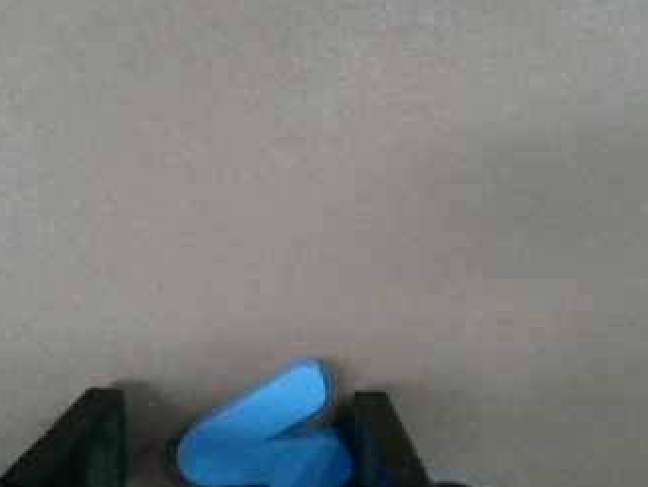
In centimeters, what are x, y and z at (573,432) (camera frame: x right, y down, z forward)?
(5.0, 3.8, 16.3)

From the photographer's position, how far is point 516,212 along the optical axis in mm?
159

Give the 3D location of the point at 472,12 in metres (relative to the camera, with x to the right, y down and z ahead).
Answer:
(0.030, -0.047, 0.155)

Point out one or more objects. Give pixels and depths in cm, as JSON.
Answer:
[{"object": "flat blue letter", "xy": [270, 474], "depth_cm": 15.0}]

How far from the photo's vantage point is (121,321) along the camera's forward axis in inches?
6.10

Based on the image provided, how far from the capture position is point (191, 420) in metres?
0.157

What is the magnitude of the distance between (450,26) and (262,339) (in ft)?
0.244

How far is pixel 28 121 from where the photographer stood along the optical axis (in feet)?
0.495

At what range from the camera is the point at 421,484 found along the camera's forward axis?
0.126 metres

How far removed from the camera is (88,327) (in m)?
0.155

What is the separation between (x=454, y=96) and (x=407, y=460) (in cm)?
7.1

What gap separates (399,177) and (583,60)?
45 millimetres

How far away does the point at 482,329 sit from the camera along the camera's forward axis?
16.0 cm

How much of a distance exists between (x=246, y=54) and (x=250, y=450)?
78 millimetres

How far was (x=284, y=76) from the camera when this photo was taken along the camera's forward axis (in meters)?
0.154
